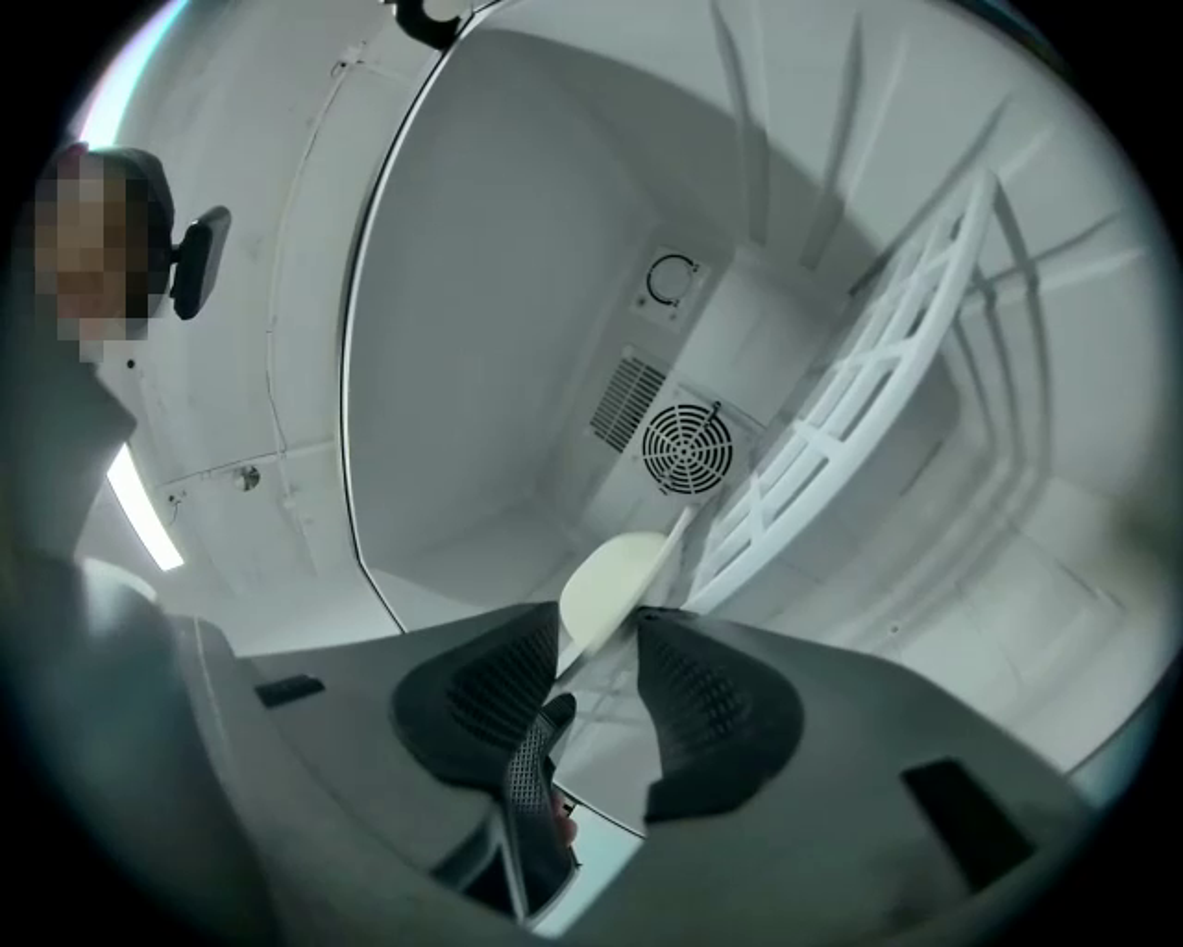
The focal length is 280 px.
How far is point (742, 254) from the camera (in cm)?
17.3
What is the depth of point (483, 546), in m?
0.268
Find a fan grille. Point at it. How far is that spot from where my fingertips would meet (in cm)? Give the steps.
Where the fingertips would meet: at (574, 600), depth ≈ 10.7 cm
Fan grille: at (686, 446), depth ≈ 23.3 cm
Forward = object depth - fingertip depth = 23.3 - 10.7 = 12.6 cm
Right of the fingertips ≈ 8.9 cm
Down from the fingertips ≈ -7.2 cm
Distance = sqrt(forward^2 + right^2 + down^2) = sqrt(12.6^2 + 8.9^2 + (-7.2)^2) = 17.0 cm
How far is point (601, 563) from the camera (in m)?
0.152
